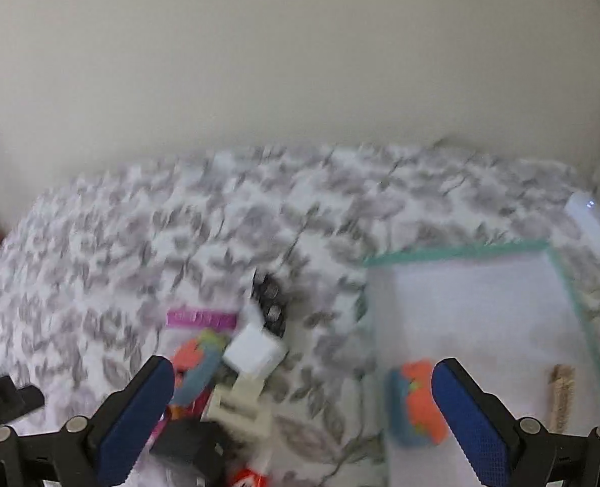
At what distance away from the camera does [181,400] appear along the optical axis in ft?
0.641

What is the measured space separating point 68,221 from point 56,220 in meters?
0.063

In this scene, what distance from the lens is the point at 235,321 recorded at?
29.5 cm

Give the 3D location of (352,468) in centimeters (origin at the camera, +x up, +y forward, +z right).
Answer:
(-17.3, 19.2, 4.1)

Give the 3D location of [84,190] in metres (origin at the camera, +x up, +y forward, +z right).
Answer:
(0.128, 0.568, -0.480)

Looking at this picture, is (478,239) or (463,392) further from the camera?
(478,239)

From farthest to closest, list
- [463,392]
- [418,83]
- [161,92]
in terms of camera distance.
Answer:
[161,92]
[418,83]
[463,392]

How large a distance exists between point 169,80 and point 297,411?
1.822 feet

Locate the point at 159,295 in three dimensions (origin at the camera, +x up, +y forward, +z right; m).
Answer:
(-0.059, 0.335, -0.164)

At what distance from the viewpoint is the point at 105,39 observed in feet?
1.369

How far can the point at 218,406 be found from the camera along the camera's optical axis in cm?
20.2

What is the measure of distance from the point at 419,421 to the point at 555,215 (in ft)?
1.168

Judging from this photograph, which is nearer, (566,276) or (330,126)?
(566,276)

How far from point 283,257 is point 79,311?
11.32 inches

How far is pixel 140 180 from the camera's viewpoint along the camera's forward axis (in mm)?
533

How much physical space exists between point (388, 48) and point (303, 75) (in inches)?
5.49

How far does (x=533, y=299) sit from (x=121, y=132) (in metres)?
0.758

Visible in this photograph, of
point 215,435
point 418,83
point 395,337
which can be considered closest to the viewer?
point 215,435

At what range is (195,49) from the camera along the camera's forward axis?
1.420 feet

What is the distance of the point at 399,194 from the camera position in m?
0.392

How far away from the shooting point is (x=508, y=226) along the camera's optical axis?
0.332 m

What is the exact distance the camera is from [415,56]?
1.273ft

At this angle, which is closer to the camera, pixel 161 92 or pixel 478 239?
pixel 478 239
